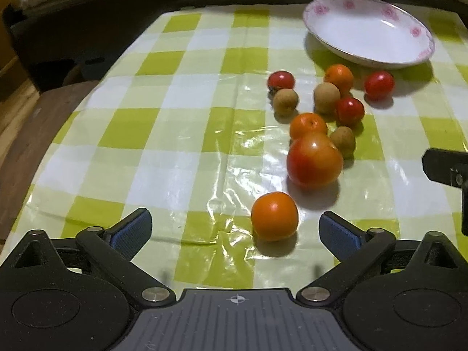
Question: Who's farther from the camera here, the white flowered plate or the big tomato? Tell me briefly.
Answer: the white flowered plate

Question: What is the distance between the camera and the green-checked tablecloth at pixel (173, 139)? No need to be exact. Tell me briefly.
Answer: Looks like 10 in.

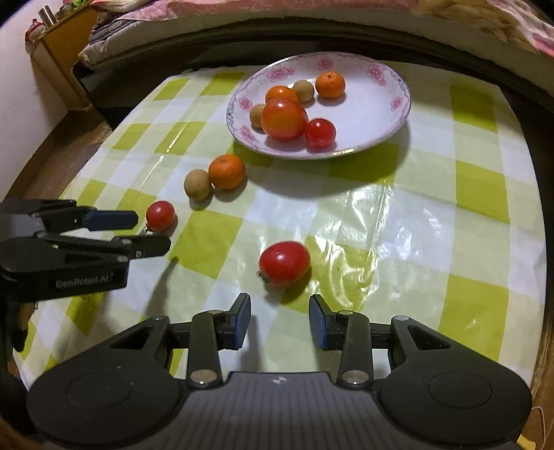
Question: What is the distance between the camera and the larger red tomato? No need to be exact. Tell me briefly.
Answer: Looks like 6 in.

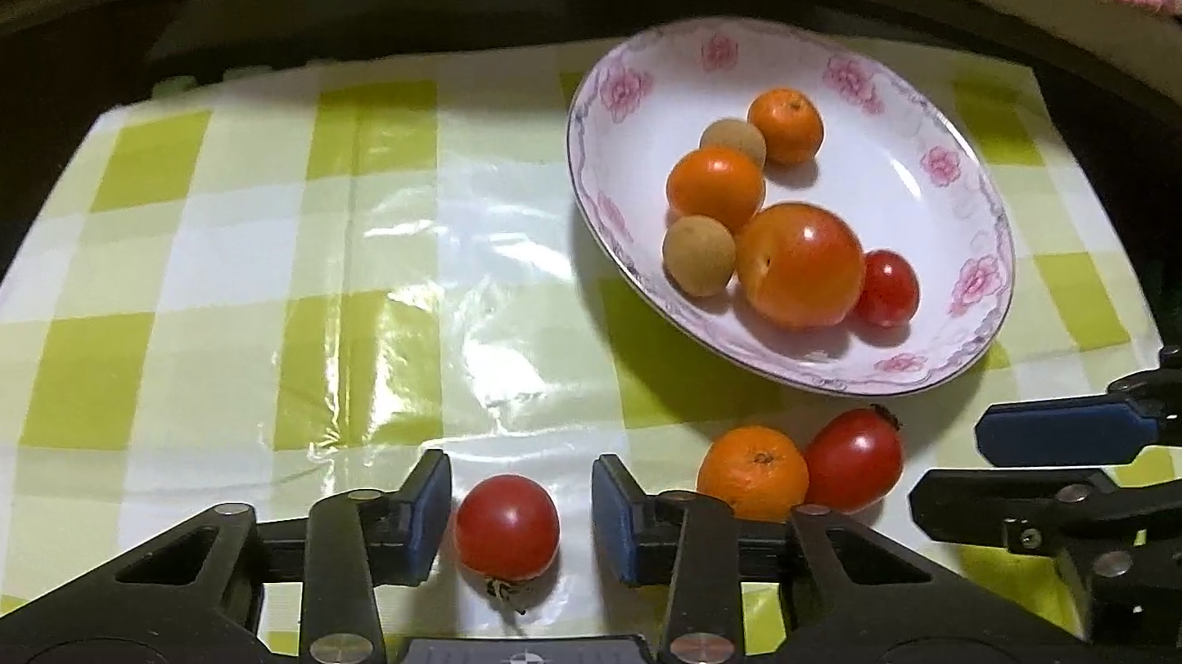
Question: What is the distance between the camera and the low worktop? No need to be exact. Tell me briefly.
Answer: Looks like 9 in.

